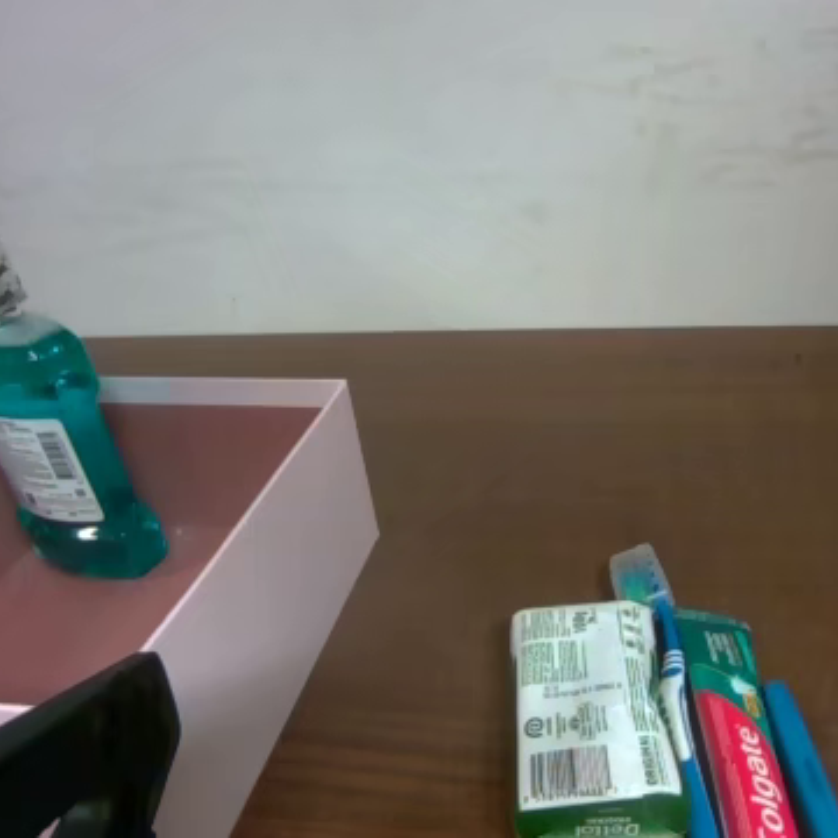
Q1. How far ahead of the fingertips is the teal bottle, measured along the gripper's pointing direction? In millimetres, please. A rough figure will do.
A1. Approx. 220 millimeters.

Q2. Tell the distance of the fingers tips to the blue toothbrush at [638, 578]. In millimetres, please. A rough figure will do.
A2. The gap is 258 millimeters.

Q3. Please say if the toothpaste box at [736, 753] is on the left or right of the tool.
A3. It's right for the toothpaste box at [736, 753].

Q4. Would the gripper have to move left or right to meet the teal bottle?
A4. Hmm, left.

Q5. Need depth of the toothpaste box at [736, 753] from the camera. In millimetres, please. A rough figure will do.
A5. It's 257 millimeters away.

